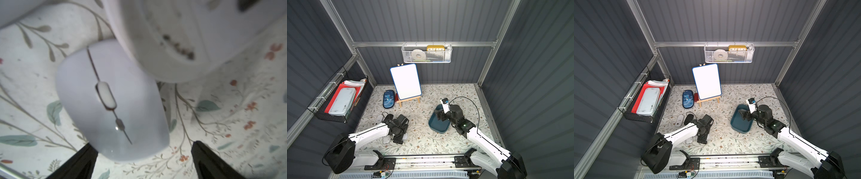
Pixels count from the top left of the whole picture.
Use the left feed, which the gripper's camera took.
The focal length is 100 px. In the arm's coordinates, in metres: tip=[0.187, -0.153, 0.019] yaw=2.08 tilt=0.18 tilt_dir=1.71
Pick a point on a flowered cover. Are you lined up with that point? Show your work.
Flowered cover: pixel (232, 108)
Where the gripper would land: (141, 134)
Gap right in the picture ≈ 0.101 m
Gap up in the picture ≈ 0.019 m
Picture right, in the arm's axes = (cos(yaw), sin(yaw)) = (cos(2.08), sin(2.08)) = (-0.487, 0.873)
Picture up, in the arm's axes = (-sin(yaw), cos(yaw)) = (-0.873, -0.487)
Move = gap right * picture right + gap up * picture up = 0.101 * (-0.487, 0.873) + 0.019 * (-0.873, -0.487) = (-0.066, 0.079) m
Goal = tip + move = (0.187, -0.153) + (-0.066, 0.079) = (0.121, -0.074) m
Distance to move = sqrt((-0.066)^2 + 0.079^2) = 0.103 m
Lined up (within 0.02 m)? 0.103 >= 0.02, so no
